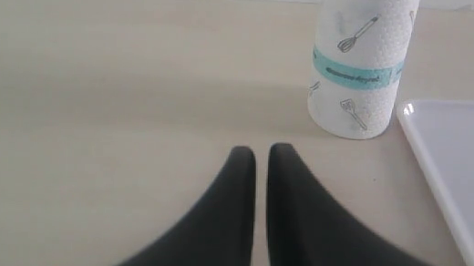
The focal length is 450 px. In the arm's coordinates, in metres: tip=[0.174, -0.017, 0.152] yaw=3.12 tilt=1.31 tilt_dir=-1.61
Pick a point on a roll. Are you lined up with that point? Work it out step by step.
Roll: at (373, 15)
Spot straight below the gripper: below the image
Offset right in the image ≈ 0.091 m
Offset up in the image ≈ 0.235 m
Image right, in the arm's axes = (cos(yaw), sin(yaw)) = (cos(3.12), sin(3.12)) = (-1.000, 0.022)
Image up, in the arm's axes = (-sin(yaw), cos(yaw)) = (-0.022, -1.000)
Move = offset right * image right + offset up * image up = 0.091 * (-1.000, 0.022) + 0.235 * (-0.022, -1.000) = (-0.096, -0.233) m
Target = tip + move = (0.174, -0.017) + (-0.096, -0.233) = (0.078, -0.250) m
Distance to move = sqrt((-0.096)^2 + (-0.233)^2) = 0.252 m
Lined up (within 0.02 m)? 0.252 >= 0.02, so no
